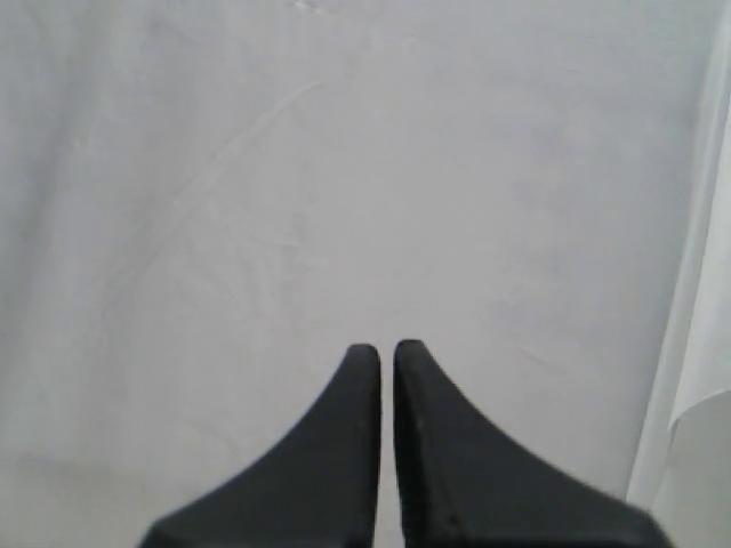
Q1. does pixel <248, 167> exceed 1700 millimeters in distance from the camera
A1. No

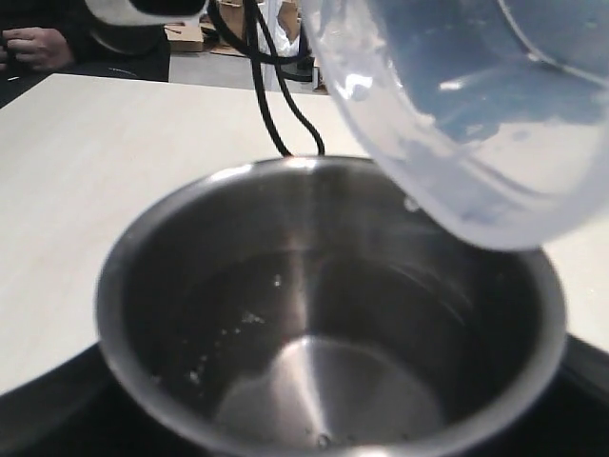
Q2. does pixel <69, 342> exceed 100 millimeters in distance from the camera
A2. Yes

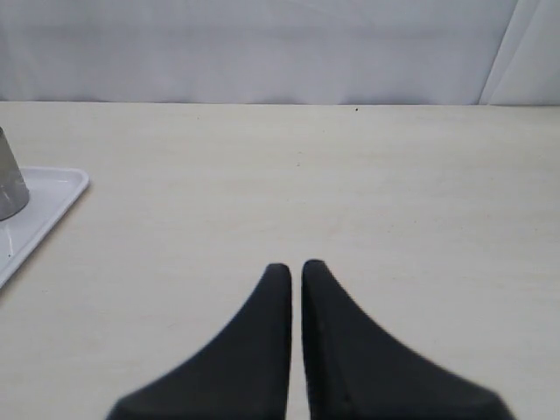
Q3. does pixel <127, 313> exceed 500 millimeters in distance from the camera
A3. No

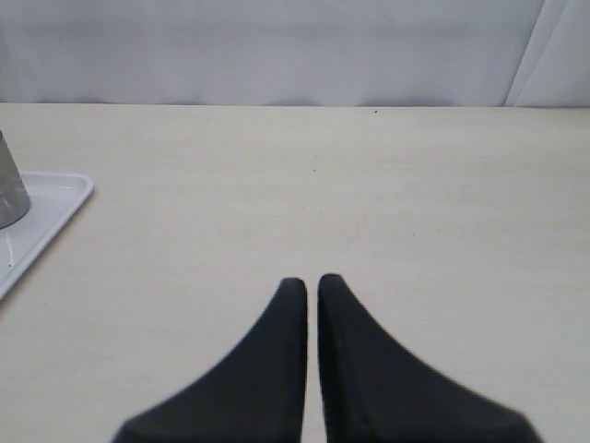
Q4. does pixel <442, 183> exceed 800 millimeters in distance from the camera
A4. No

